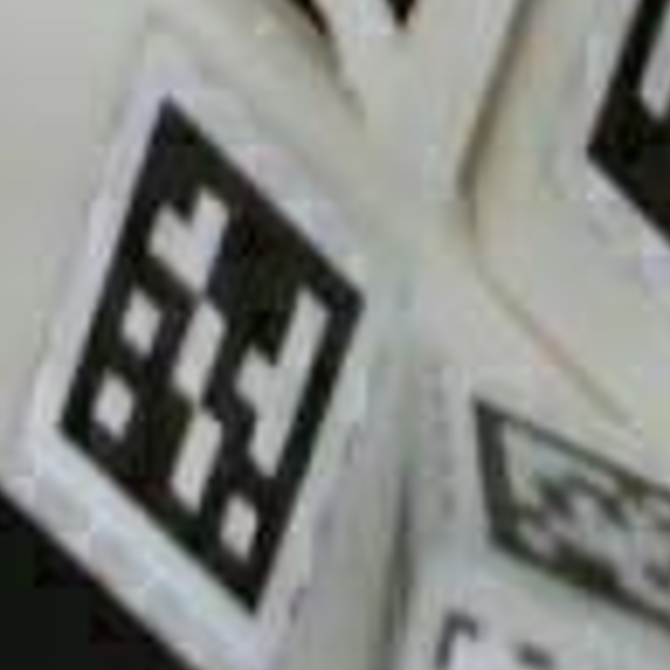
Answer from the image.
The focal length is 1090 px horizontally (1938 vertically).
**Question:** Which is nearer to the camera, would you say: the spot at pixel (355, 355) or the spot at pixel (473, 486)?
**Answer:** The spot at pixel (473, 486)

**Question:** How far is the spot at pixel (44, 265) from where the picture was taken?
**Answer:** About 0.105 meters

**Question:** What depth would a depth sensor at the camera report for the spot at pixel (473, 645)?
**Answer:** About 0.073 meters

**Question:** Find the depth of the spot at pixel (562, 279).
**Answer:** About 0.102 meters

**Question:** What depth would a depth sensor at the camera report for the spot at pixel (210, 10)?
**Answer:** About 0.101 meters

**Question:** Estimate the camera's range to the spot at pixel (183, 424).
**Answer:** About 0.106 meters

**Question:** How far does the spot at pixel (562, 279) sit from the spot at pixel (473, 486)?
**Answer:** About 0.024 meters

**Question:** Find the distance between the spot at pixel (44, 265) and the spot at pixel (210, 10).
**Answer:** About 0.021 meters

